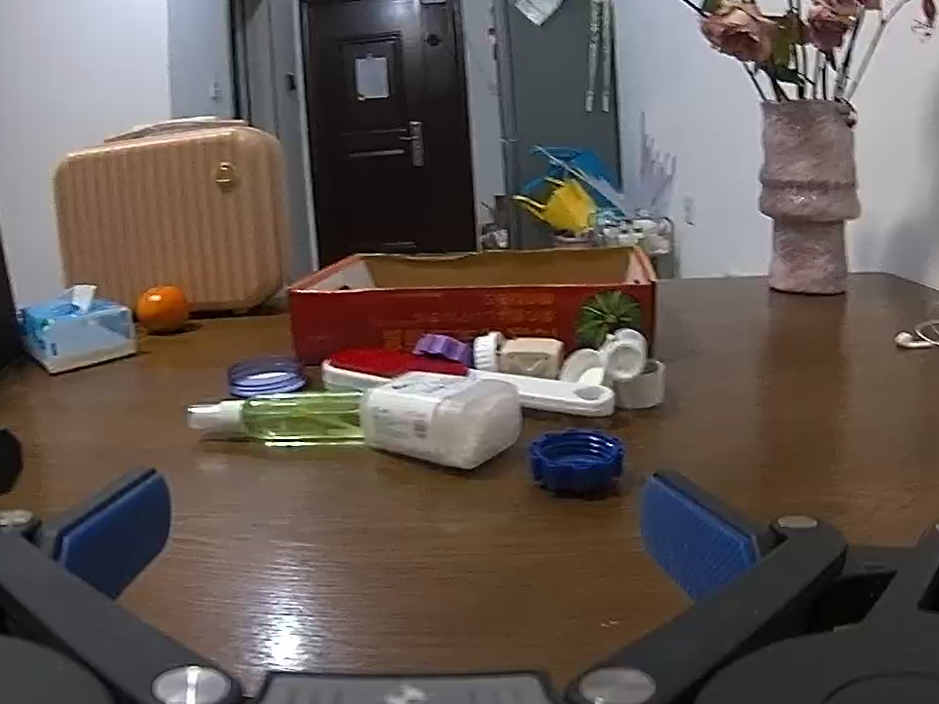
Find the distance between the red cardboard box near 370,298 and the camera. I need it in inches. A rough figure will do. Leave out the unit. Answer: 25
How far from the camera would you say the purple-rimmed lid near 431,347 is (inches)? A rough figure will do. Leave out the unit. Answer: 22
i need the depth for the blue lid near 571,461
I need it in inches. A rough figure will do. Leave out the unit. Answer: 15
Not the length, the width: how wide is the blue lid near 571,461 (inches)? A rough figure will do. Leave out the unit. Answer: 2
